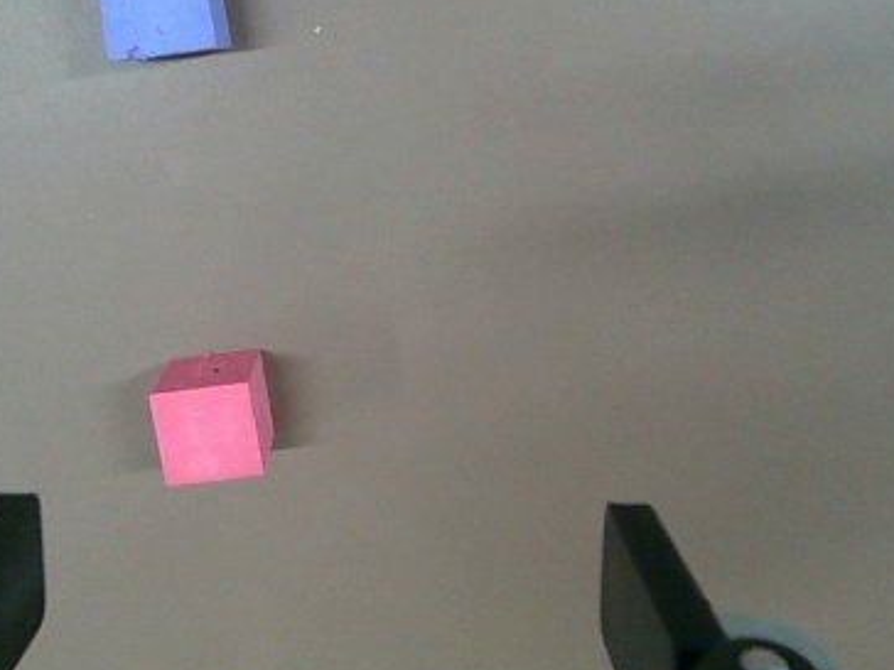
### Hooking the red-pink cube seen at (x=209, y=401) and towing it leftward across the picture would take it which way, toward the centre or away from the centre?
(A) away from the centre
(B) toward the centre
A

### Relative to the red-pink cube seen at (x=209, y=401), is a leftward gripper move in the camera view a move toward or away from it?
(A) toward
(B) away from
A

